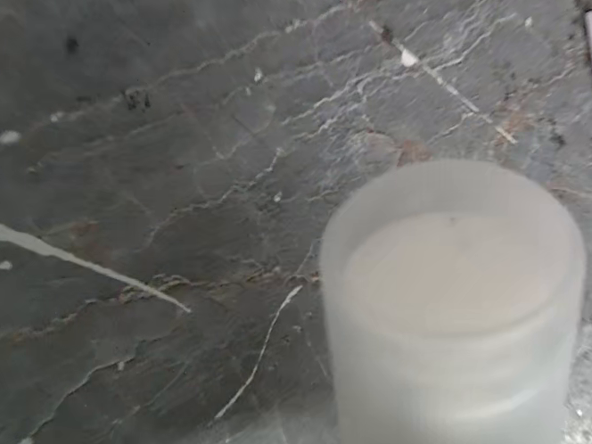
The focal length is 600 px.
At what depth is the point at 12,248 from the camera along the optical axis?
14.7 cm

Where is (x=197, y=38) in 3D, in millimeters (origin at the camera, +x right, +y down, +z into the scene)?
(-21, -41, 147)

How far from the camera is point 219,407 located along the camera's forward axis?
0.151m

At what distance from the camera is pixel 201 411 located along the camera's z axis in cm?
15.1

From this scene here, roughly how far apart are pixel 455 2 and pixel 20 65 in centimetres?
10.1

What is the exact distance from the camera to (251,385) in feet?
0.494

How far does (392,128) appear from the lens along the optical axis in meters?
0.150

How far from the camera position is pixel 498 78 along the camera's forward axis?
151 millimetres

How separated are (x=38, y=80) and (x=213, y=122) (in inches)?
1.42

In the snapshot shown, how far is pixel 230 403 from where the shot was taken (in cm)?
15.1

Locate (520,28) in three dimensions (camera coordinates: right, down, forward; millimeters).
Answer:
(61, -49, 150)

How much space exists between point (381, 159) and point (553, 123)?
5.0 centimetres

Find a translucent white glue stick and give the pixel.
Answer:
(450,296)

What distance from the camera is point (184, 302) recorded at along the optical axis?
0.149m

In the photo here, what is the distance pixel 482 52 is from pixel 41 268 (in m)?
0.113
